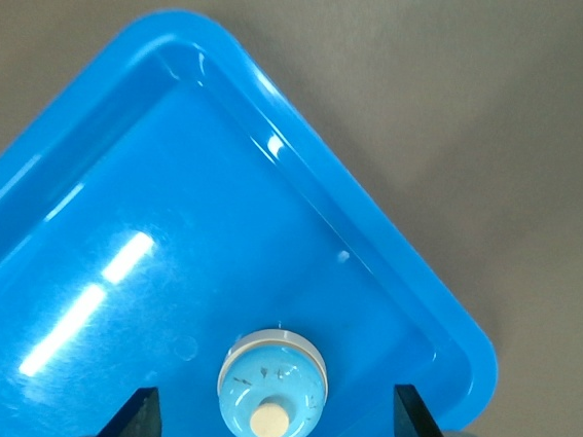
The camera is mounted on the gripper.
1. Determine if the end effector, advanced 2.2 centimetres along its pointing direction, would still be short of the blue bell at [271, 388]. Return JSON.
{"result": true}
